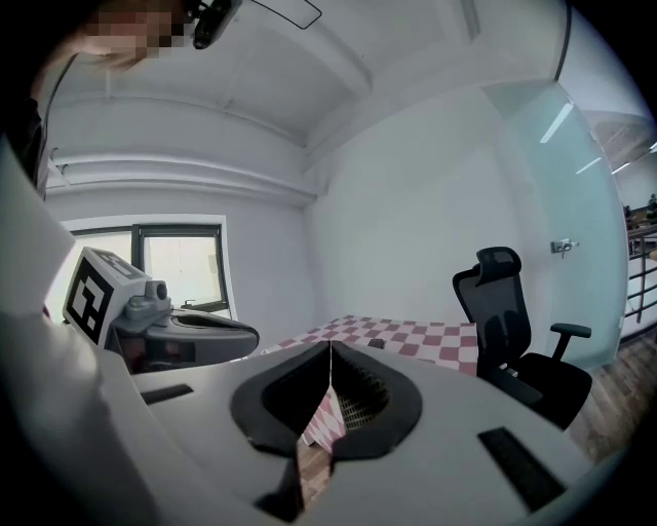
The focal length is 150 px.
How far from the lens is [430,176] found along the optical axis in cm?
102.9

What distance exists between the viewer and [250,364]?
0.211ft

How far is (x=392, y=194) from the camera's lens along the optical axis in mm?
1264

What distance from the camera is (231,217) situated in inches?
54.47

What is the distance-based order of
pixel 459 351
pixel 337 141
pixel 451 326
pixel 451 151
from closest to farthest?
pixel 459 351
pixel 451 326
pixel 451 151
pixel 337 141

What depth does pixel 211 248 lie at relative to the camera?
1.47 metres

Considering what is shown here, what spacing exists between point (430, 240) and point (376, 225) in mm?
505

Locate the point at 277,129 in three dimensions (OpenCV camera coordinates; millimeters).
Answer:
(-758, -1920, 1754)

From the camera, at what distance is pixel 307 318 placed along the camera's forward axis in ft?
6.19

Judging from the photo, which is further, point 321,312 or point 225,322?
point 321,312

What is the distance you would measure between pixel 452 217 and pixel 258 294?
1.87 m

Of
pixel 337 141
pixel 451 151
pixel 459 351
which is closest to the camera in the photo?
pixel 459 351

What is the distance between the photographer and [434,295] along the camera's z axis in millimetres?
1106

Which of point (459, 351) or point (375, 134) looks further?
point (375, 134)

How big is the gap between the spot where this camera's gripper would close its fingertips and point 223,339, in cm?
8.7

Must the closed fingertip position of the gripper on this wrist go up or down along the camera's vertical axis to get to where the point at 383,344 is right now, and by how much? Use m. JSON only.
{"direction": "down", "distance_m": 0.243}

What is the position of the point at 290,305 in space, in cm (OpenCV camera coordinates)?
(-47.3, 49.2, 174.4)

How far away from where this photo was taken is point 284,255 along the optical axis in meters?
1.80

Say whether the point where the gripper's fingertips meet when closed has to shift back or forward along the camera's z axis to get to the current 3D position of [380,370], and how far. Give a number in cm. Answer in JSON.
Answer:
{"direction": "back", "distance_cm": 4.3}

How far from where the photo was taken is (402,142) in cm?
112.2

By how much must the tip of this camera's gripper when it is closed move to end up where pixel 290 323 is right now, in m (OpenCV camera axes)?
(-0.463, 0.639, 1.597)

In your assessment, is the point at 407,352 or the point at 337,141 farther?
the point at 337,141

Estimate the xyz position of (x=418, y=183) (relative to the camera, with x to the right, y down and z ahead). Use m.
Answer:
(0.731, -0.668, 1.105)

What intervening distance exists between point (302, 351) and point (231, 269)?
1.55m

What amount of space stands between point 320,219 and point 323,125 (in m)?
1.42

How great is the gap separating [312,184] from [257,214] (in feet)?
2.44

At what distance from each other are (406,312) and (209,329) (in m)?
1.45
